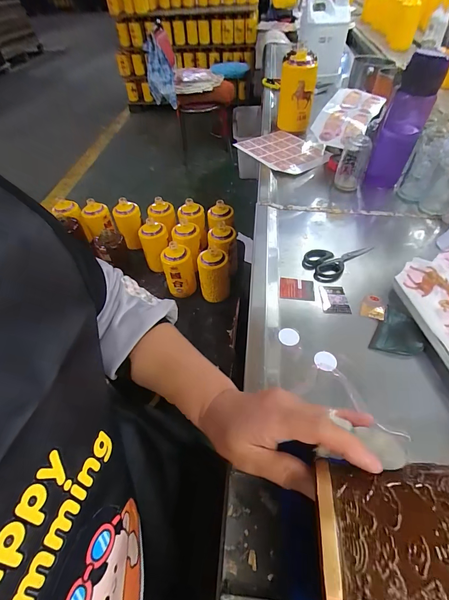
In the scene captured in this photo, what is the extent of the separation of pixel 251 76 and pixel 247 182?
103.9 centimetres

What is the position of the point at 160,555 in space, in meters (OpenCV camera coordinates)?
(-0.070, 0.278, 0.332)

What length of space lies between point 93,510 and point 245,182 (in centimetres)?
195.1

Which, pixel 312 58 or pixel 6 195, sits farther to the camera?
pixel 312 58

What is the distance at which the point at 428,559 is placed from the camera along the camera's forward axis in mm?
166

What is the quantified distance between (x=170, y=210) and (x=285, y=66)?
1.647 ft

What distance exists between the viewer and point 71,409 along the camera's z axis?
8.41 inches

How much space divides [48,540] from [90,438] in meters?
0.060

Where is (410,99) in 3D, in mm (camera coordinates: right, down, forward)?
(332, -357, 543)

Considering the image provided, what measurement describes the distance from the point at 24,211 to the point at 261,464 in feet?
0.818

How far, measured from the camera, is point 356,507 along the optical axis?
188mm

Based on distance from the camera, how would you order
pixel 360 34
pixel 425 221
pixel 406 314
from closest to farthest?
pixel 406 314 → pixel 425 221 → pixel 360 34

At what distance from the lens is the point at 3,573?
0.163m

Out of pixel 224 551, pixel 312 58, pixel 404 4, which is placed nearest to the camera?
pixel 224 551

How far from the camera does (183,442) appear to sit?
0.435 m

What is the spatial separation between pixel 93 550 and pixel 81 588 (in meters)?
0.020

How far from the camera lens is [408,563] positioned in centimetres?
16.7

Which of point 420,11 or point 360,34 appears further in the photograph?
point 360,34

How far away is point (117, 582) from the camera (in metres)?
0.233

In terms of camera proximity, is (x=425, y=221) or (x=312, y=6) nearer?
(x=425, y=221)

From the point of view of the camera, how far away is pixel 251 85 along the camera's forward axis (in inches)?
93.56

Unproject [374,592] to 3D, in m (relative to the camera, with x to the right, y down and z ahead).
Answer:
(0.083, 0.161, 0.168)

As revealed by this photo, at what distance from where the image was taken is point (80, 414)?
0.221 m
